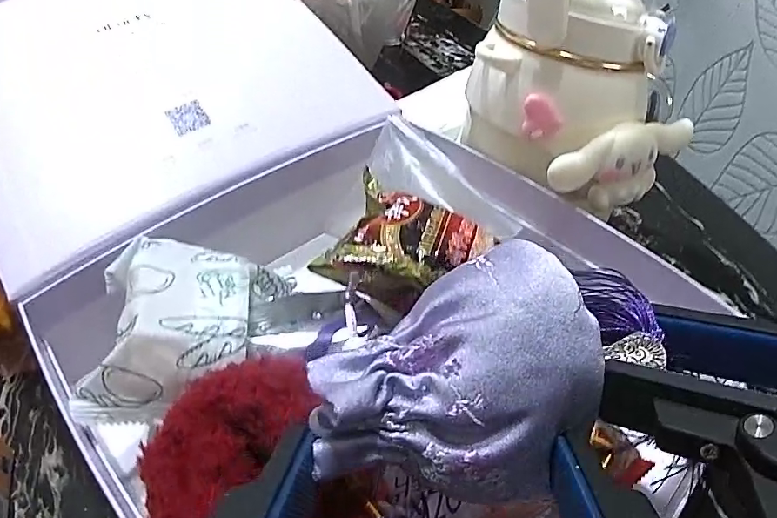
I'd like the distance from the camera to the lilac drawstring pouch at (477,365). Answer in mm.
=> 104 mm.
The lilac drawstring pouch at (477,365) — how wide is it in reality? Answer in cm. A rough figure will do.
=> 6 cm.
